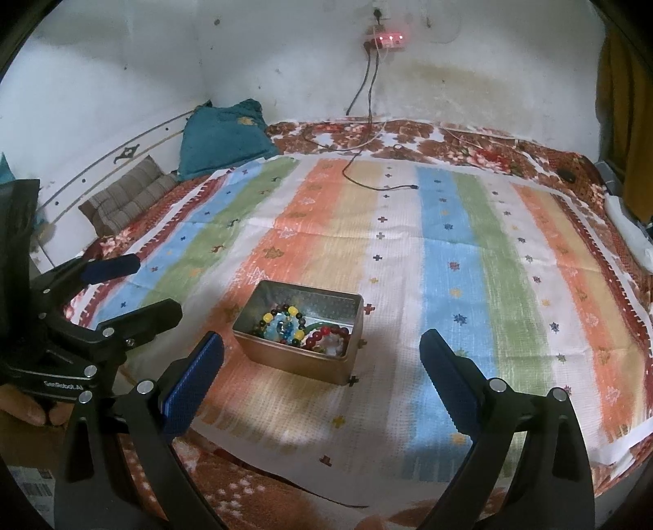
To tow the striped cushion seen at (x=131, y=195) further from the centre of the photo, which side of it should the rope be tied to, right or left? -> Left.
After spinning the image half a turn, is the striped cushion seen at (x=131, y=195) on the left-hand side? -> No.
